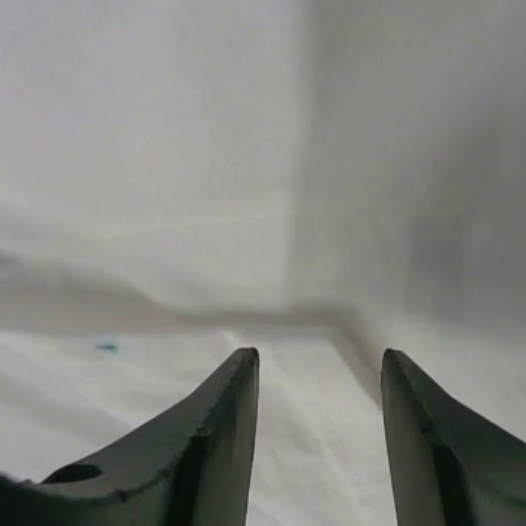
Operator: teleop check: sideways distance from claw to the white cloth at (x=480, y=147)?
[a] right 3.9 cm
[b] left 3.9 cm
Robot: a
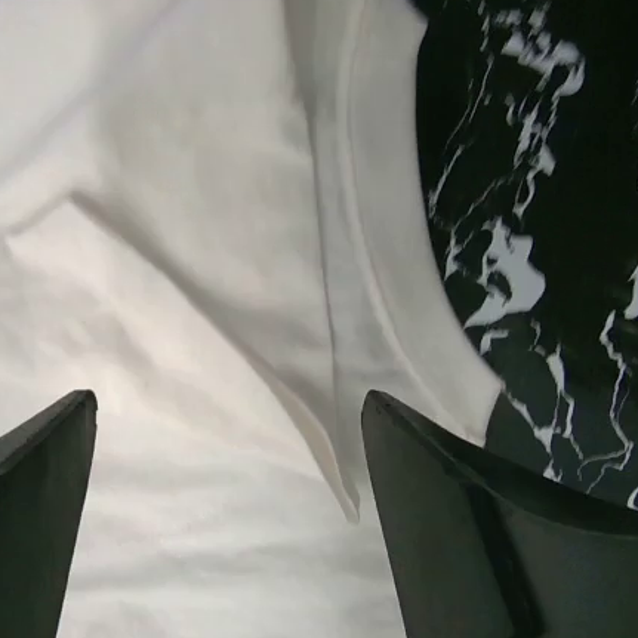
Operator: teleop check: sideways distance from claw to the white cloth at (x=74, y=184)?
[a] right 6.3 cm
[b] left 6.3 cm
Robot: b
